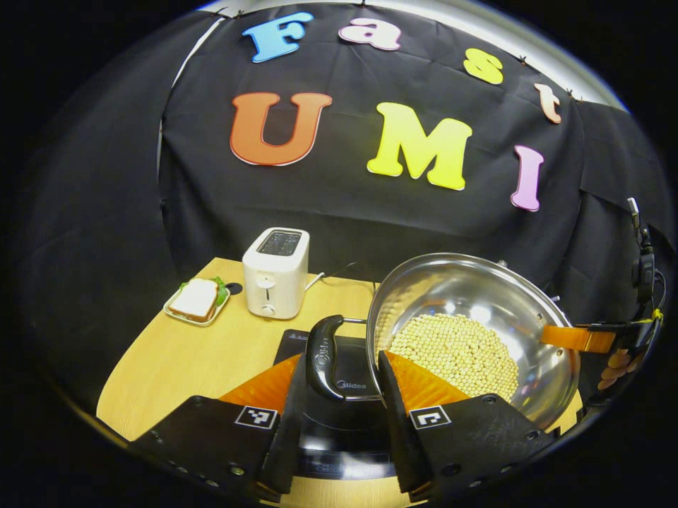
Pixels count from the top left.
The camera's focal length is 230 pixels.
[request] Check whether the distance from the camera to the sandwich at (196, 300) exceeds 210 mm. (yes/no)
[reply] yes
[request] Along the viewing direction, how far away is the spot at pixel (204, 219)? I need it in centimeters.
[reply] 65.9 cm
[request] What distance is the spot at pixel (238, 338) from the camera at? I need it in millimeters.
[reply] 390 mm
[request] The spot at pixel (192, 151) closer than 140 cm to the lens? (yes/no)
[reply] yes
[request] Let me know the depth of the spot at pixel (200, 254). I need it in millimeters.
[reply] 713 mm
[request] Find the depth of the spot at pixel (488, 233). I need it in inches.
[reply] 27.1 in
